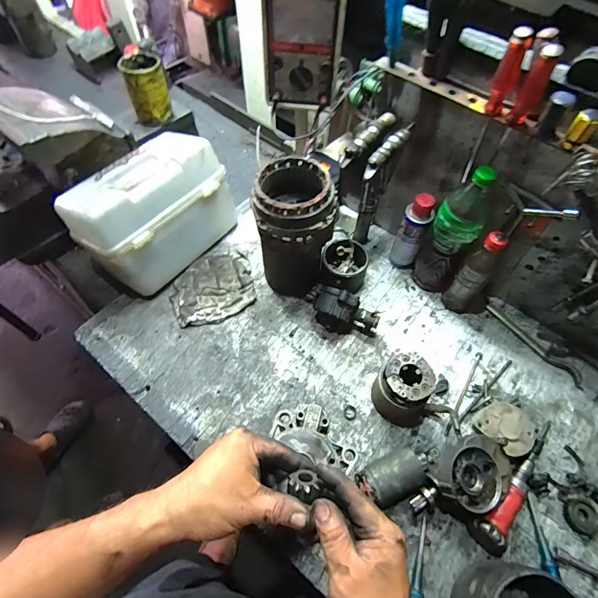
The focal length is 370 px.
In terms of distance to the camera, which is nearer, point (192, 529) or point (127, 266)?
point (192, 529)

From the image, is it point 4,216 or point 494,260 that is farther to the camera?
point 4,216

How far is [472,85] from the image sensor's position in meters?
0.488

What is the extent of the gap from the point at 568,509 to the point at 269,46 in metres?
0.827

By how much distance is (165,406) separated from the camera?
61.9 centimetres

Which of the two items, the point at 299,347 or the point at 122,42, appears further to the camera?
the point at 122,42

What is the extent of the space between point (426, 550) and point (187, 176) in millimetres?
697

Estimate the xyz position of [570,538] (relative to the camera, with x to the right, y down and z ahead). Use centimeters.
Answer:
(38.7, 34.2, 52.7)

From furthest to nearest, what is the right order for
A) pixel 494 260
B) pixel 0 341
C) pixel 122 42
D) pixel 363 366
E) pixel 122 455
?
pixel 0 341 > pixel 122 455 > pixel 122 42 > pixel 363 366 > pixel 494 260

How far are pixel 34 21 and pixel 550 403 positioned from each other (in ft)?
5.290

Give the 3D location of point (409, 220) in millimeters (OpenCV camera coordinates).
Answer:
(199, -141, 660)

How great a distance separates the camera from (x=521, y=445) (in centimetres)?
54.7

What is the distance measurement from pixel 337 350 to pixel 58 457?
120.2cm

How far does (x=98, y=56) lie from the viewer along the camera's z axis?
1.086 m

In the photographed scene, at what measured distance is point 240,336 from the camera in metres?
0.685

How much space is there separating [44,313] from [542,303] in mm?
1795

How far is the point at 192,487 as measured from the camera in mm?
342

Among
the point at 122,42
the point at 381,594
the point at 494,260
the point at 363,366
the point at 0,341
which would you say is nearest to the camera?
the point at 381,594

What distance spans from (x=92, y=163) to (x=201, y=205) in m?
0.225

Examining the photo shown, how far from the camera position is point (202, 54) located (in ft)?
5.130

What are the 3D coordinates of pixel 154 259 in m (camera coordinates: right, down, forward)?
(-0.260, -0.071, 0.679)

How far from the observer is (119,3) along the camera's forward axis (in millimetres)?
1204

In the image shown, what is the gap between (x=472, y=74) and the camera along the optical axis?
1.571 ft
